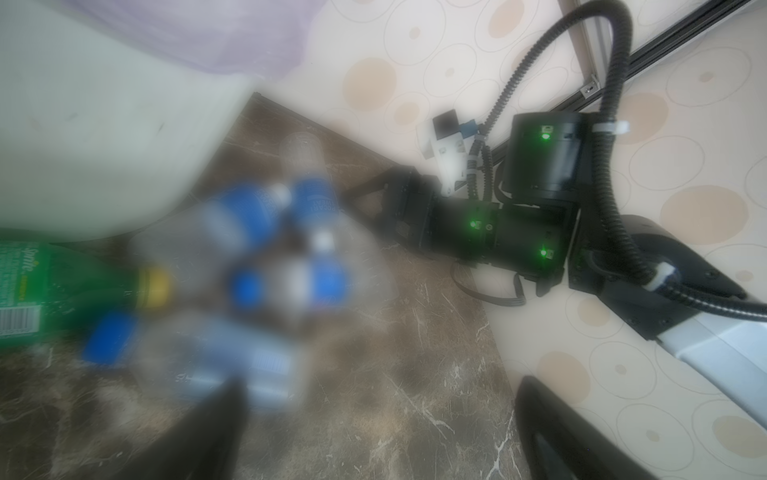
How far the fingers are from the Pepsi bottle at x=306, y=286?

21.3 centimeters

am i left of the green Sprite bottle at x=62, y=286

no

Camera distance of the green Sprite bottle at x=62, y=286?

16.9 centimeters

